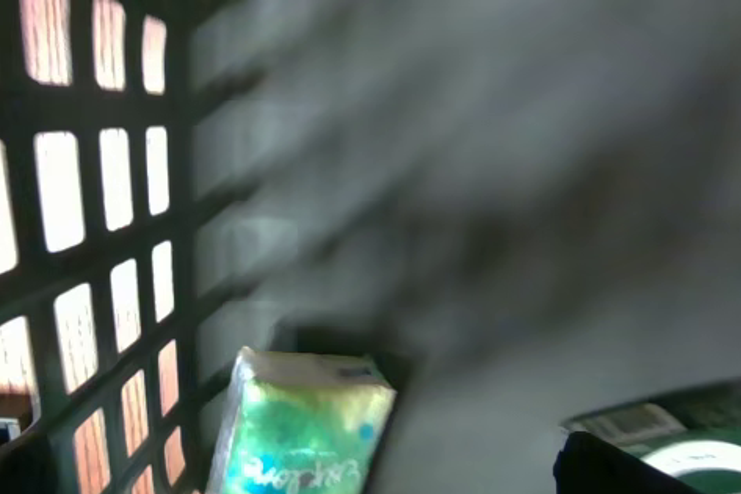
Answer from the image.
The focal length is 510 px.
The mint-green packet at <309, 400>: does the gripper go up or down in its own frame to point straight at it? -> down
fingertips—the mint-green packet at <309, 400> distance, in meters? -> 0.066
